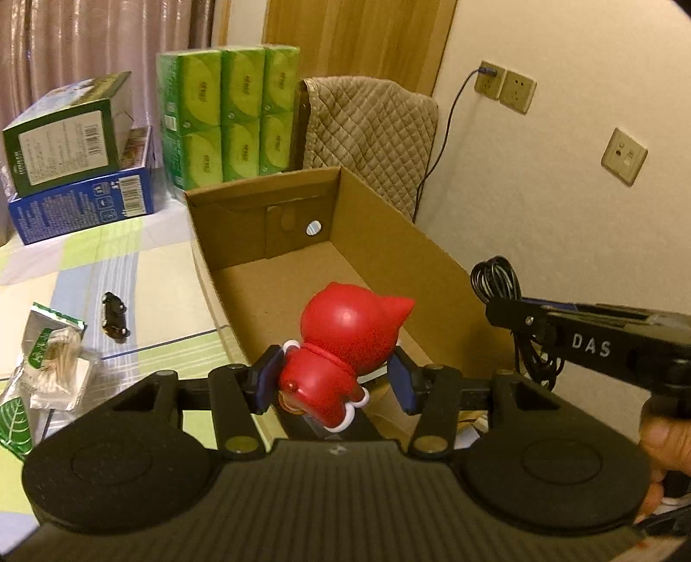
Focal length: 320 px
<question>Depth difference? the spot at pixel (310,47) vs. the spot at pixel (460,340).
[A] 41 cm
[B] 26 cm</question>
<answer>B</answer>
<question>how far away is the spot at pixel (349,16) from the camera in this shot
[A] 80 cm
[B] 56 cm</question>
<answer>B</answer>
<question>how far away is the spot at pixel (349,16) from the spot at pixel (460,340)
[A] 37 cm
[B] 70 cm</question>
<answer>B</answer>
